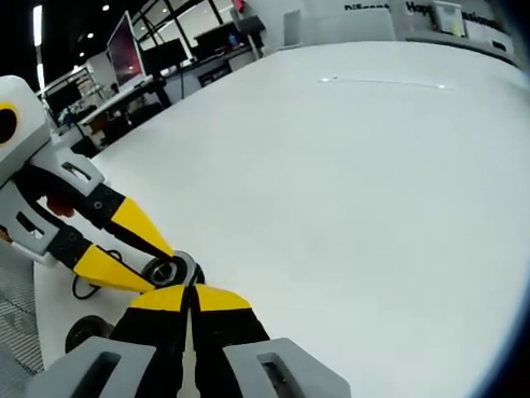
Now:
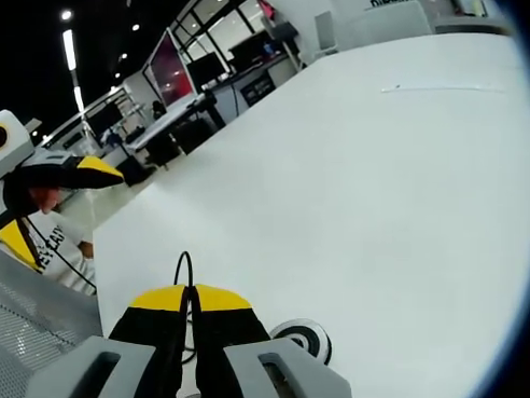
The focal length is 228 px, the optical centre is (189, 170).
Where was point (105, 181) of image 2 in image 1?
moved
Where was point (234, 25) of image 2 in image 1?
[204, 14]
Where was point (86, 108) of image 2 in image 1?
[47, 86]
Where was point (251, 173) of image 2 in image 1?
[178, 145]
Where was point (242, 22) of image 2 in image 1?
[213, 12]
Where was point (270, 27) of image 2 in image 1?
[238, 19]
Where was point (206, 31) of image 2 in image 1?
[175, 18]
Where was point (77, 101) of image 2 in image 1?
[38, 79]
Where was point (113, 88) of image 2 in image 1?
[76, 68]
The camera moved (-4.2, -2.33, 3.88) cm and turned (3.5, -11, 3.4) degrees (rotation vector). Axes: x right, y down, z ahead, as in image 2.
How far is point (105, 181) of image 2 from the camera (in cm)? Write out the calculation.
Same point in image 1: it moved, so can't triangulate
Depth ≈ 18.8 cm
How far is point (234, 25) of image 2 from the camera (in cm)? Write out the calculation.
Same point in image 1: (204, 14)
Lens distortion: too large to triangulate
Depth ≈ 311.4 cm
